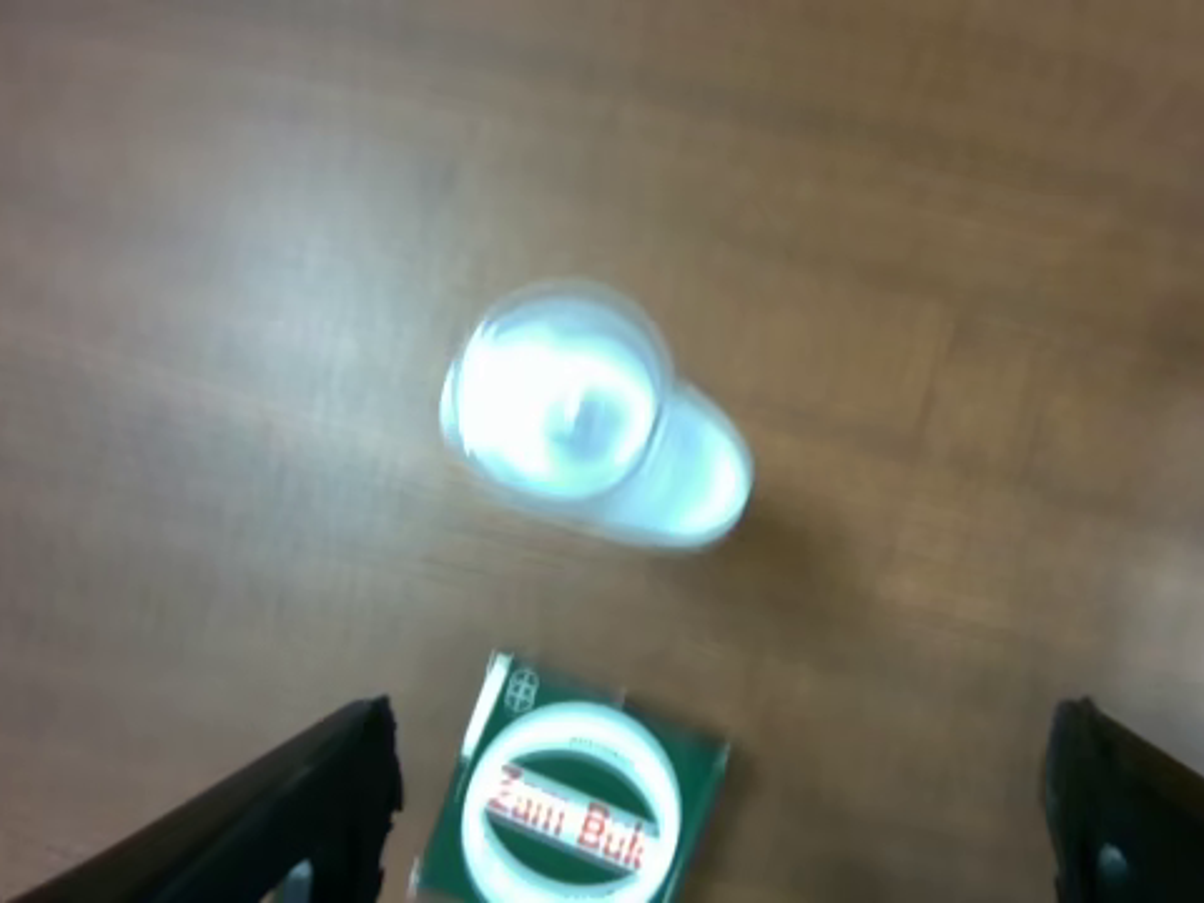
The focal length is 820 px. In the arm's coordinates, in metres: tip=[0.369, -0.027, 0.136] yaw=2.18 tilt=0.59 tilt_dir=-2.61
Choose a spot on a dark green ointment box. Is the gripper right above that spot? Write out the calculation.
Dark green ointment box: pixel (578, 806)
Where the gripper would land: (697, 634)
Error right in the picture ≈ -0.031 m
Error up in the picture ≈ -0.042 m
Picture right, in the arm's axes = (cos(yaw), sin(yaw)) = (cos(2.18), sin(2.18)) = (-0.572, 0.820)
Picture up, in the arm's axes = (-sin(yaw), cos(yaw)) = (-0.820, -0.572)
Move = error right × picture right + error up × picture up = -0.031 × (-0.572, 0.820) + (-0.042) × (-0.820, -0.572) = (0.052, -0.001) m
Target = tip + move = (0.369, -0.027) + (0.052, -0.001) = (0.421, -0.028) m
Length of the move = √(0.052² + (-0.001)²) = 0.052 m
Lined up (within 0.02 m)? 0.052 ≥ 0.02, so no
